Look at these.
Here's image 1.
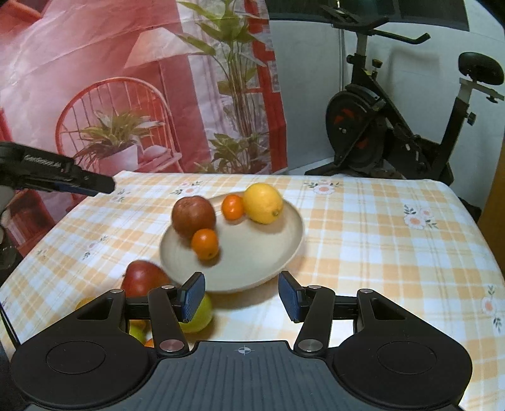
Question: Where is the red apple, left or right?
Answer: left

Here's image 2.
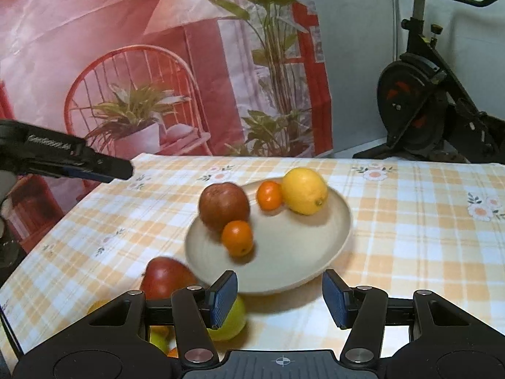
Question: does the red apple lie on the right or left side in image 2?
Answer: left

